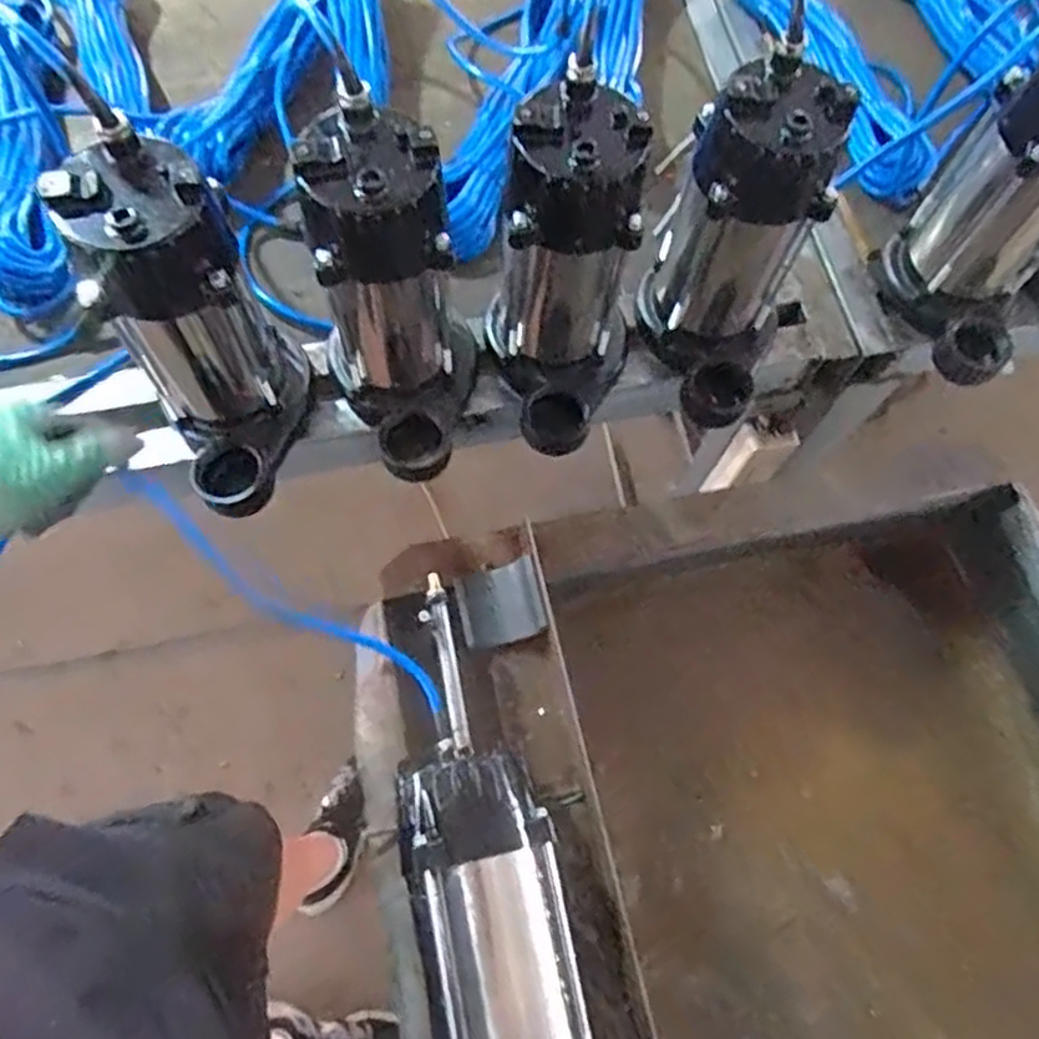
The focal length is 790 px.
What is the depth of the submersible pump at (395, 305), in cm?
56.9
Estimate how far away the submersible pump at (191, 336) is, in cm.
55.1
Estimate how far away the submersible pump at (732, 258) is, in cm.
58.9
